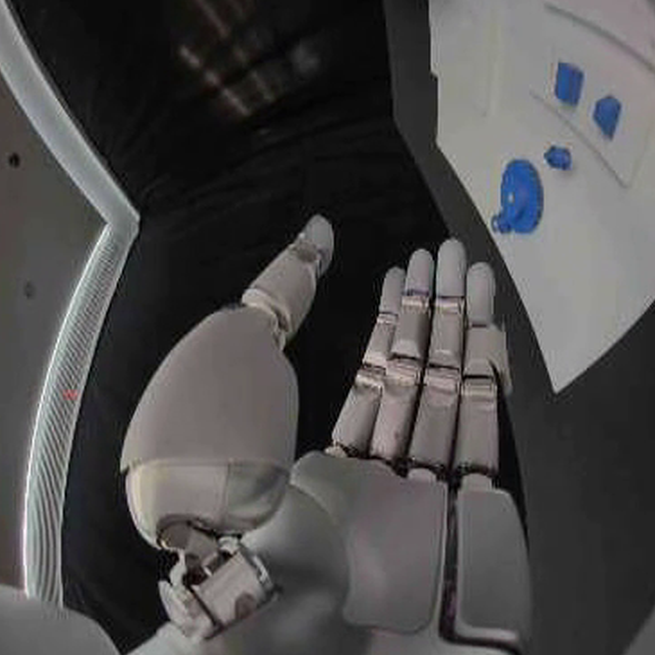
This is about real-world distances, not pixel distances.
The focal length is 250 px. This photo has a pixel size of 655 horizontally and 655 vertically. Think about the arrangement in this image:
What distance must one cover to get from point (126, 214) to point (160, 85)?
1.00 metres

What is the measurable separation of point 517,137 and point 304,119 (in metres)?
1.11

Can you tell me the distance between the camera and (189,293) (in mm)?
983

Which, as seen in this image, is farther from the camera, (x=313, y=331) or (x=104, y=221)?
(x=104, y=221)

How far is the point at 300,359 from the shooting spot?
2.358ft

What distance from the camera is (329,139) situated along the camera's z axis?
1.00 m

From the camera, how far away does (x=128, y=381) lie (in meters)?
0.97

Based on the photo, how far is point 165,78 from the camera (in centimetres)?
75.3

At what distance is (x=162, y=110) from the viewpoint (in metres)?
0.89

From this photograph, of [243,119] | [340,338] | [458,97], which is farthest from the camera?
[243,119]

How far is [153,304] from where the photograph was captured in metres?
1.07

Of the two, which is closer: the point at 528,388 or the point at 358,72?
the point at 528,388

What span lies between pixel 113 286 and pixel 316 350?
1618mm

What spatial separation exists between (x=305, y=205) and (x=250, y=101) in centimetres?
53.4

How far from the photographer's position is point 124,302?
1204mm

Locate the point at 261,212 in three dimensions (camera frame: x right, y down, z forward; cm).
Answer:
(-28.5, -39.5, 98.1)

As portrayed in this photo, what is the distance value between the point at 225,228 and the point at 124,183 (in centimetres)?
114.5

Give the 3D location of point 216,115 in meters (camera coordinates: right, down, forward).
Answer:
(-0.549, -0.841, 0.960)

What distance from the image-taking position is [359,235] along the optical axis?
0.79 meters

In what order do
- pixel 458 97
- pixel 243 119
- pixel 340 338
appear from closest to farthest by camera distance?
pixel 458 97 < pixel 340 338 < pixel 243 119

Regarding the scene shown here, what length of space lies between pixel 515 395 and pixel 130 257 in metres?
2.04

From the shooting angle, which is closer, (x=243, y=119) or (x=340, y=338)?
(x=340, y=338)

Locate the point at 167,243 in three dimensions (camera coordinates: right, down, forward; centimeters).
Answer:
(-92.2, -38.6, 119.7)
